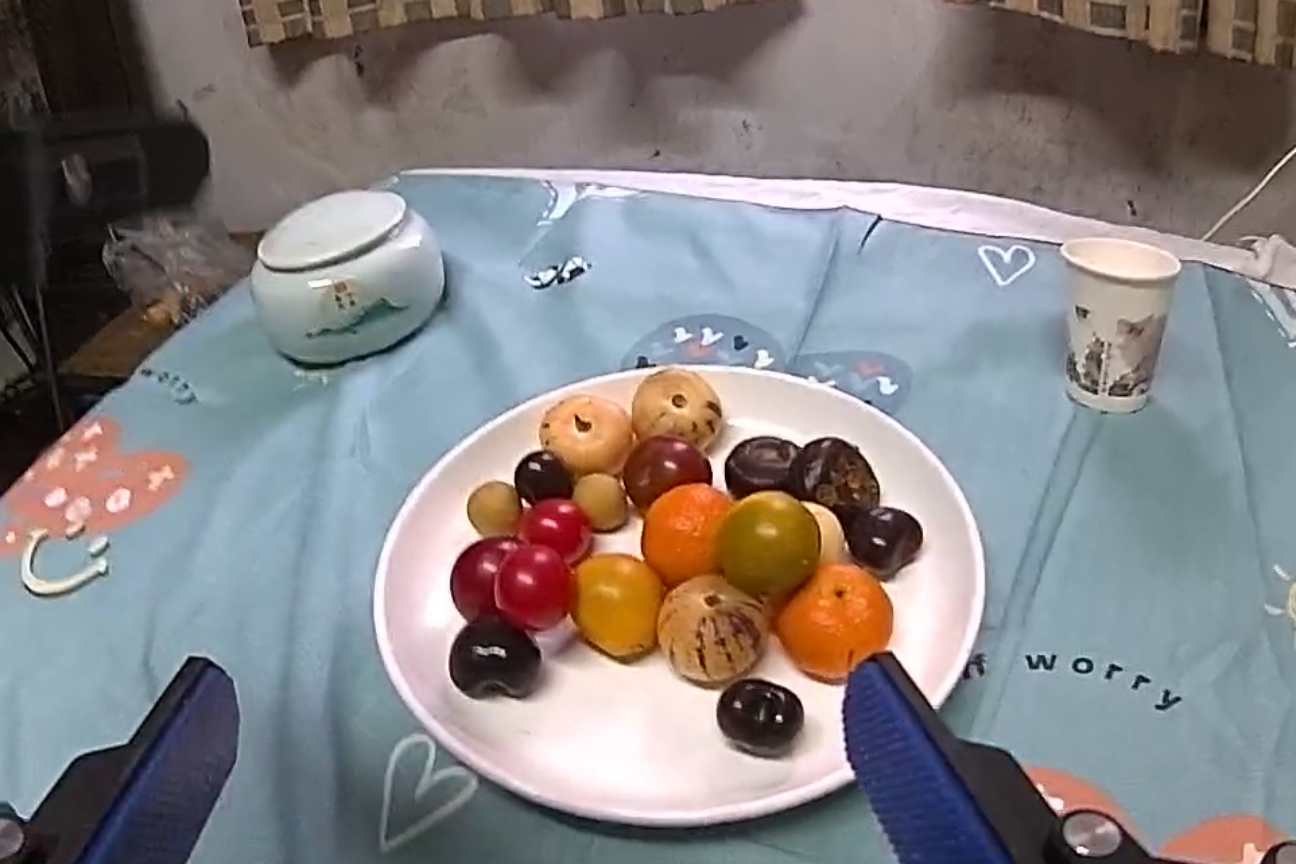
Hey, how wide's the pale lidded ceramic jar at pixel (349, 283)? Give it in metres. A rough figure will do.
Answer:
approximately 0.13 m
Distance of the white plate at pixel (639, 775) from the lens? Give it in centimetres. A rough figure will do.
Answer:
approximately 28 cm
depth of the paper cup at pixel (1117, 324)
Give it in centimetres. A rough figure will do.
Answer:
approximately 35 cm
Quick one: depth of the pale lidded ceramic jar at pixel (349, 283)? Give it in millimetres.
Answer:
approximately 511 mm
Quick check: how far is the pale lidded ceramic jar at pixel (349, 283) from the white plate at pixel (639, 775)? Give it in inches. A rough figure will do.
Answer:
approximately 14 in
